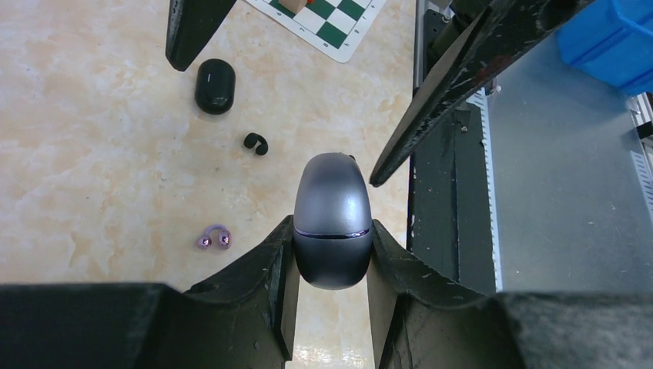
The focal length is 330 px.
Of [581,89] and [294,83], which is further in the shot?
[581,89]

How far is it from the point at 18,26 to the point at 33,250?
225mm

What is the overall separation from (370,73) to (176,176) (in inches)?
11.51

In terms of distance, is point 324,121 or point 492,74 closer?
point 492,74

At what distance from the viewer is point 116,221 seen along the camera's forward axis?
287 millimetres

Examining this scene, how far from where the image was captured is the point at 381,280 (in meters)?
0.101

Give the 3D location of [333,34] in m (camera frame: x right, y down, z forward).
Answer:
(0.003, -0.211, 0.468)

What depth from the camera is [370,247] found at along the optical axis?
0.375 feet

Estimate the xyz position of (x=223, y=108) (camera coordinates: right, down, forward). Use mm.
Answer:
(-113, -80, 347)

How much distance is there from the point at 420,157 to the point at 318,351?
0.266 m

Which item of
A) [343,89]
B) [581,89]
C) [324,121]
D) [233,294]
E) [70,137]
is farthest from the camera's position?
[581,89]

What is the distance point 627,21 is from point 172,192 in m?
0.763

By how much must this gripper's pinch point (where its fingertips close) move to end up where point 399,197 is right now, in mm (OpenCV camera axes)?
(81, -3, 254)

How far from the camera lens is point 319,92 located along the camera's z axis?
16.55 inches

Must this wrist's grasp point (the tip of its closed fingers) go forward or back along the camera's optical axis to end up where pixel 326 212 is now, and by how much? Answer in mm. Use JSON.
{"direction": "back", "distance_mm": 42}

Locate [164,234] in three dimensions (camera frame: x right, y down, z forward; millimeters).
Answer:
(-150, 45, 296)

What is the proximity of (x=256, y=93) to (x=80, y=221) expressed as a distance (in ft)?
0.707

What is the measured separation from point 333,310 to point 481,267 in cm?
19.5

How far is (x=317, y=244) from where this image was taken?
0.104m

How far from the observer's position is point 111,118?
0.317 meters

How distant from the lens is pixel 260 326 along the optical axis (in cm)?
7.6

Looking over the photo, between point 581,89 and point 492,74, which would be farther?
point 581,89

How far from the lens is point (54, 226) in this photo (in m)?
0.269

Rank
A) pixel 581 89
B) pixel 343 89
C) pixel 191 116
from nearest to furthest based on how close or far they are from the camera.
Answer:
pixel 191 116 < pixel 343 89 < pixel 581 89

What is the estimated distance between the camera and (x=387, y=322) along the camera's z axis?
93mm

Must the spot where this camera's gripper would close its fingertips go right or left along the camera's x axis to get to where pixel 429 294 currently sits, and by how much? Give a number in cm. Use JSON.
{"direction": "right", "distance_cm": 2.0}

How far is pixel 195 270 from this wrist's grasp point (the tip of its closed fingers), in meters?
0.197
